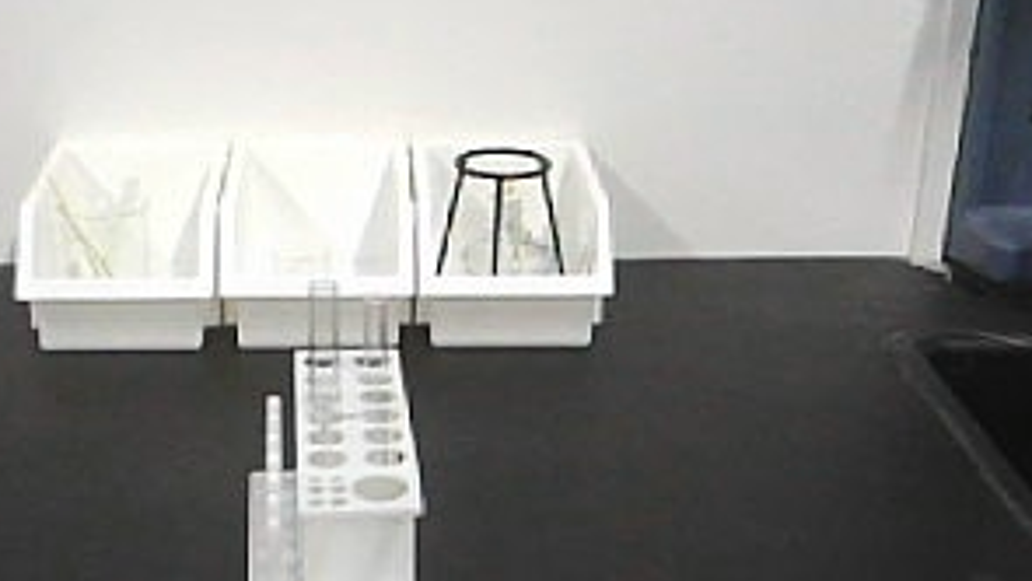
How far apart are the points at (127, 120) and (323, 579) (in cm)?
65.7
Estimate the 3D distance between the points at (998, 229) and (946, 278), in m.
0.063
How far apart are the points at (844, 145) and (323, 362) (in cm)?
68.4
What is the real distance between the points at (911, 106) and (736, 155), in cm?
15.7
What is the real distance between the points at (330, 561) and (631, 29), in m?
0.699
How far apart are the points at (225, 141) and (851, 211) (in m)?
0.568
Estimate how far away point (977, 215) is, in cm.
154.9
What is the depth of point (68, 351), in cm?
137.6
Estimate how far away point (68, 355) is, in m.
1.375
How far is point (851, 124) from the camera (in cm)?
153.7
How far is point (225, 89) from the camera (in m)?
1.513
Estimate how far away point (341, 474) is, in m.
0.986
